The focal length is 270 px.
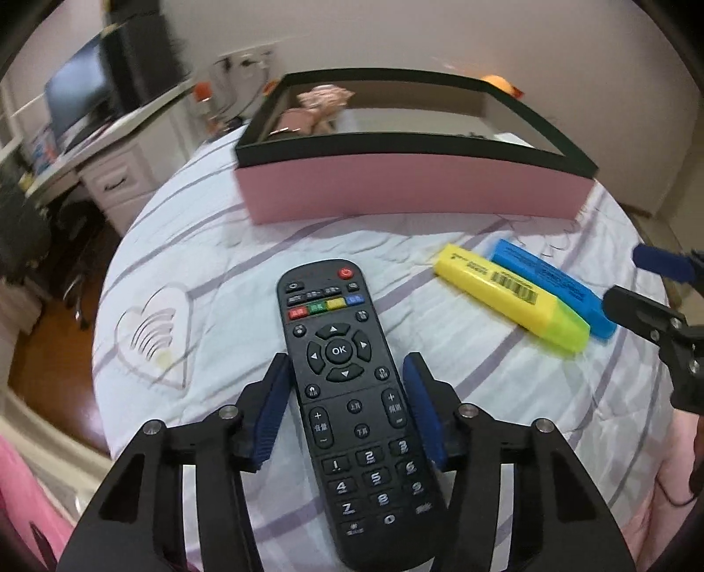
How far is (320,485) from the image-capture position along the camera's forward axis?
0.269 ft

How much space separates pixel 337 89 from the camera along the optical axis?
0.23 m

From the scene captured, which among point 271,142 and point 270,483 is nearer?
point 270,483

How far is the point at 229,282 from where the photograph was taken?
14.7cm

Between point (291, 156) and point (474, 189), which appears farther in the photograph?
point (474, 189)

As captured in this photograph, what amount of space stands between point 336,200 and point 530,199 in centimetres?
14.9

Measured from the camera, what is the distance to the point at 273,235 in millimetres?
168

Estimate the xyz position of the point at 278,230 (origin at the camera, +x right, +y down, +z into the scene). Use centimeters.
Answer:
(-4.4, -3.8, 17.0)

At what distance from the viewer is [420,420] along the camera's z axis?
0.09 metres

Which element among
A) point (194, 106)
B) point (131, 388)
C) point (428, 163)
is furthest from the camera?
point (194, 106)

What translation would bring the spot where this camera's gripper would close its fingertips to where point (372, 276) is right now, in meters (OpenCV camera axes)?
(0.015, -0.042, 0.017)

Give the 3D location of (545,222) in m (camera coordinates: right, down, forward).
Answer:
(0.163, -0.054, 0.172)

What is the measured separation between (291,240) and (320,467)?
128 mm

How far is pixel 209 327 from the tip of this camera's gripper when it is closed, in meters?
0.07

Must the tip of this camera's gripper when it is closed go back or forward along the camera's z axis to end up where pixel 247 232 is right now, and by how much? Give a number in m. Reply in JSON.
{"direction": "forward", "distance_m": 0.041}

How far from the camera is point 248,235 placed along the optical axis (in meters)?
0.17

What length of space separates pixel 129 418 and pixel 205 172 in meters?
0.22

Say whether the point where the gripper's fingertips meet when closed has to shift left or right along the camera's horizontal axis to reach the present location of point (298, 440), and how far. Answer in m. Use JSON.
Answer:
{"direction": "left", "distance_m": 0.019}

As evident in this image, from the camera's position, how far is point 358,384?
105 millimetres

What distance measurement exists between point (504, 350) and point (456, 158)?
0.12 meters

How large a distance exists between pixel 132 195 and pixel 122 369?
86.8 cm

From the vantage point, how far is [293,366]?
0.11 meters

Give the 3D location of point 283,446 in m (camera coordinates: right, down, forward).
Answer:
(-0.026, 0.066, 0.098)

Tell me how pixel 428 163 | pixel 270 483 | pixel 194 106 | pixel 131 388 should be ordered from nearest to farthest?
pixel 270 483, pixel 131 388, pixel 428 163, pixel 194 106

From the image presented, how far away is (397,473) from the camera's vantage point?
0.08m

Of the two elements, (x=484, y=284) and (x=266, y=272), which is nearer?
(x=484, y=284)

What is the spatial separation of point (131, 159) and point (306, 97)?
719 mm
